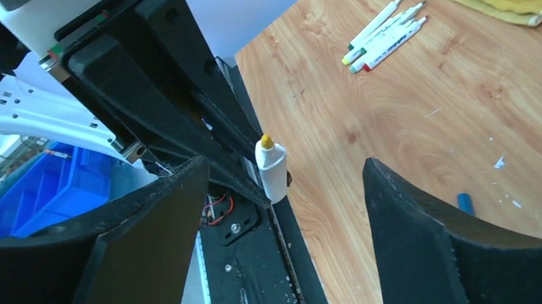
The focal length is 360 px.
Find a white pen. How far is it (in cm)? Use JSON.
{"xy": [406, 16], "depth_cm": 49.4}
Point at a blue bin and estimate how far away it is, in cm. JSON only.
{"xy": [80, 172], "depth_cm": 69.1}
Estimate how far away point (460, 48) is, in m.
0.43
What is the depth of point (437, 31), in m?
0.46
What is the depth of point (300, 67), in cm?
58.6
